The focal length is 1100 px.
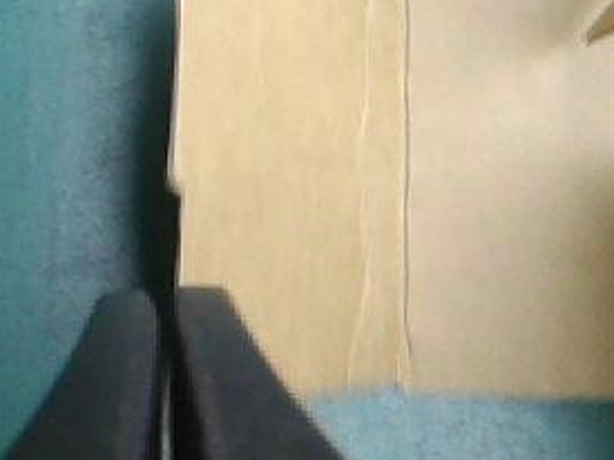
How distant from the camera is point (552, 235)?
35.7 centimetres

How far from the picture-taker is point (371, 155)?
344 mm

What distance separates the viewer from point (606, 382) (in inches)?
14.07

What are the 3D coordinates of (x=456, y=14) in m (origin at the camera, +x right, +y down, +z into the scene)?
(0.048, -0.069, 0.356)

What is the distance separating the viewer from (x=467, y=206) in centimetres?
35.1

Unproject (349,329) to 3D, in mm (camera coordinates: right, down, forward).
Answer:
(12, 29, 337)

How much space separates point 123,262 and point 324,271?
2.35 inches

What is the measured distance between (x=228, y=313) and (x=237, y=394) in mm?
15

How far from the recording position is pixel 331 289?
0.329m

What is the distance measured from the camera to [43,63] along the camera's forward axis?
0.332 meters

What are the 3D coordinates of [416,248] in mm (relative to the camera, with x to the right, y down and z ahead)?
(33, 5, 346)

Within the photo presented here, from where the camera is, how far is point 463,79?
354 mm

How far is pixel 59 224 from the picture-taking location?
0.327 meters

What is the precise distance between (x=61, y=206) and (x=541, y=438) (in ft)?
0.520

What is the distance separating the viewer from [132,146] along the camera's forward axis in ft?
1.101
